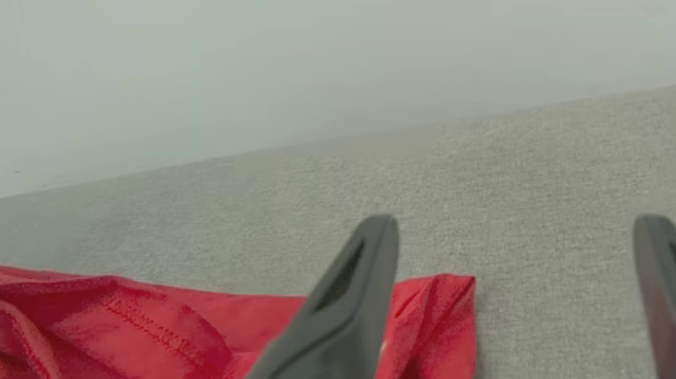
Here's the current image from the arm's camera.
> Distance of pixel (482, 33) relative to pixel (674, 360), in cm?
57.8 cm
> Point to the garment.
(94, 340)
> how about pixel (644, 32), is it farther than 100 cm from the camera
(yes/no)
no
